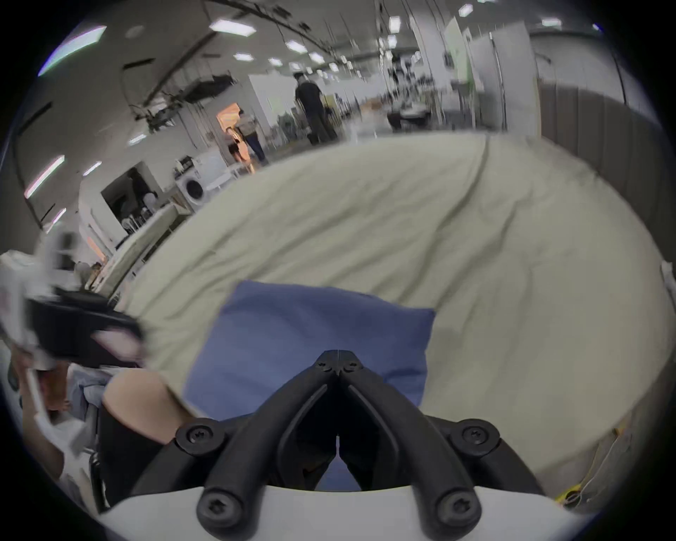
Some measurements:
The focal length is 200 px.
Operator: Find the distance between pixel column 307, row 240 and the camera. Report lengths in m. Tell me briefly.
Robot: The depth of pixel column 307, row 240 is 0.334 m.
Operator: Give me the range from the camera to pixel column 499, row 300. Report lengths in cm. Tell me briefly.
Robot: Pixel column 499, row 300 appears at a camera distance of 16.4 cm.
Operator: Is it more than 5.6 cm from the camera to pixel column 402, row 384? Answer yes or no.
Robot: Yes.
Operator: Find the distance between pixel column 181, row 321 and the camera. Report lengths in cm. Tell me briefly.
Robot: Pixel column 181, row 321 sits 28.5 cm from the camera.
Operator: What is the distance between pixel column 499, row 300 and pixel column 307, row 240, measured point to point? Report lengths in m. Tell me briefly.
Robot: The distance from pixel column 499, row 300 to pixel column 307, row 240 is 0.292 m.
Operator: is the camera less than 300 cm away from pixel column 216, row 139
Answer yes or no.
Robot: No.
